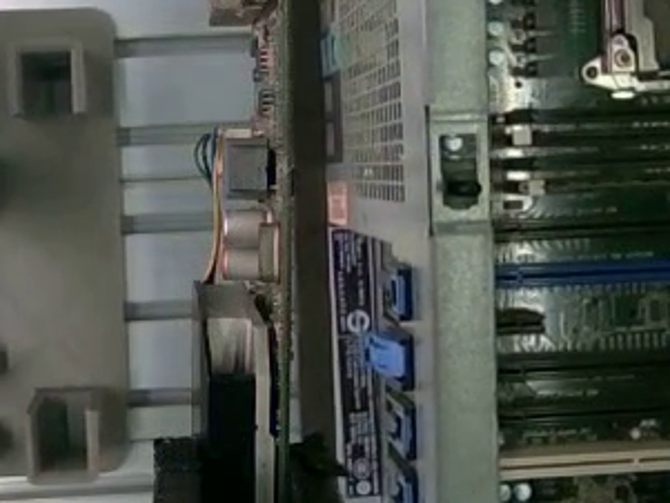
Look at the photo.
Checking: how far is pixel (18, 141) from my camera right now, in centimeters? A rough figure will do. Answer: 37 cm.
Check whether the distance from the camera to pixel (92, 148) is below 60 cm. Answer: Yes.
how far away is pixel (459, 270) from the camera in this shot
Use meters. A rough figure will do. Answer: 0.24 m.
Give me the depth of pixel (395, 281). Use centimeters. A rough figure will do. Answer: 26 cm.
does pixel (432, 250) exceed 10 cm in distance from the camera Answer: Yes.
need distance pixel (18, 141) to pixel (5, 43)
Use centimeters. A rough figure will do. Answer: 4 cm.
